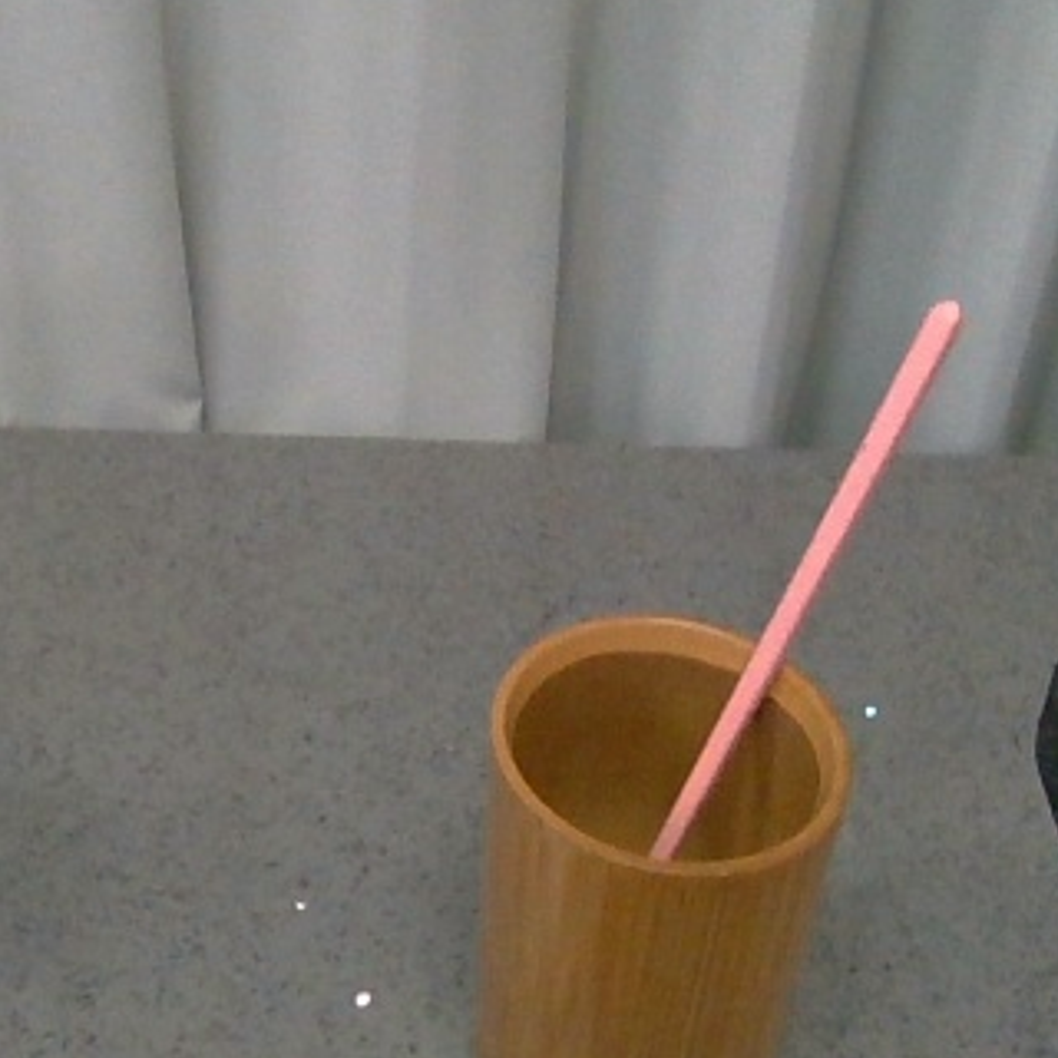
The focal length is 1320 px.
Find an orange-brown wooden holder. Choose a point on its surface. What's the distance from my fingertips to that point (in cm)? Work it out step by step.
Where the fingertips would meet: pixel (468, 692), depth ~ 10.0 cm
Orange-brown wooden holder: pixel (666, 934), depth ~ 28.5 cm
Forward = object depth - fingertip depth = 28.5 - 10.0 = 18.5 cm
Right of the fingertips ~ 5.7 cm
Down from the fingertips ~ 9.4 cm
Straight-line distance = sqrt(forward**2 + right**2 + down**2) = sqrt(18.5**2 + 5.7**2 + 9.4**2) = 21.5 cm
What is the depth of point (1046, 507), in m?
0.597
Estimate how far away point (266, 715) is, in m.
0.486
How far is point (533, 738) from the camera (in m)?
0.329
